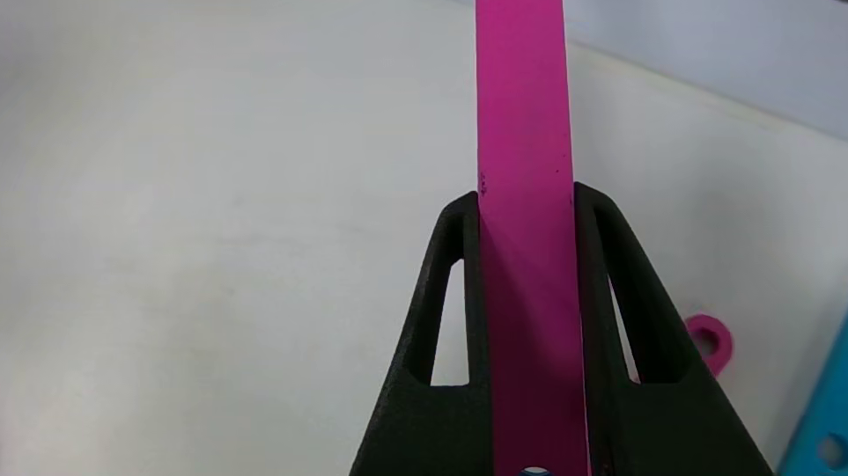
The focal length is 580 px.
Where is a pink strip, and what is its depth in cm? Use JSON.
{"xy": [521, 129], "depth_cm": 12.6}
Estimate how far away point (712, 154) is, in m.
0.202
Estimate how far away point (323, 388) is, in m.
0.193
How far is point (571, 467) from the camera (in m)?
0.118
